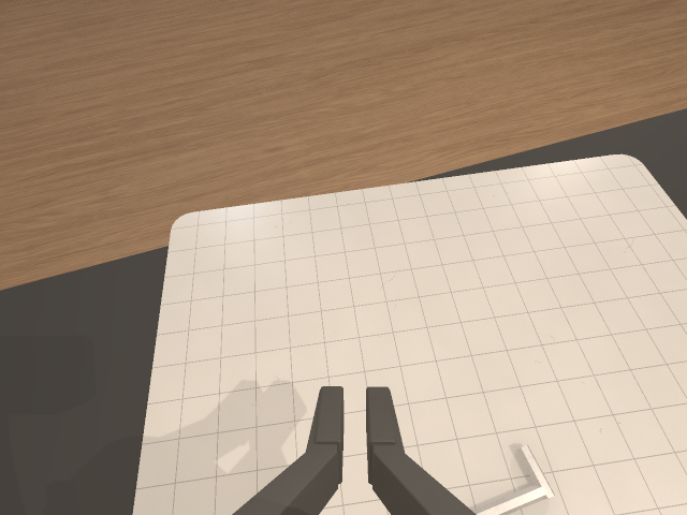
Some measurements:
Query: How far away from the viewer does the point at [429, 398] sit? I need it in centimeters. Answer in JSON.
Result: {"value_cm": 20.6}
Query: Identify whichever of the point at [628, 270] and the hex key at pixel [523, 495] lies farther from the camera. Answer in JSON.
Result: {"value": "point at [628, 270]"}
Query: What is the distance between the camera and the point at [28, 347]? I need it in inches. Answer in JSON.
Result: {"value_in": 9.3}
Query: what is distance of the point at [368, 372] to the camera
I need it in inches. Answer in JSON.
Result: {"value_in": 8.5}
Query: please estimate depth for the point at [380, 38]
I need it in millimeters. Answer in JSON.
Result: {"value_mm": 1598}
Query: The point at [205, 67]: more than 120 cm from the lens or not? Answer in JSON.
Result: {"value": true}
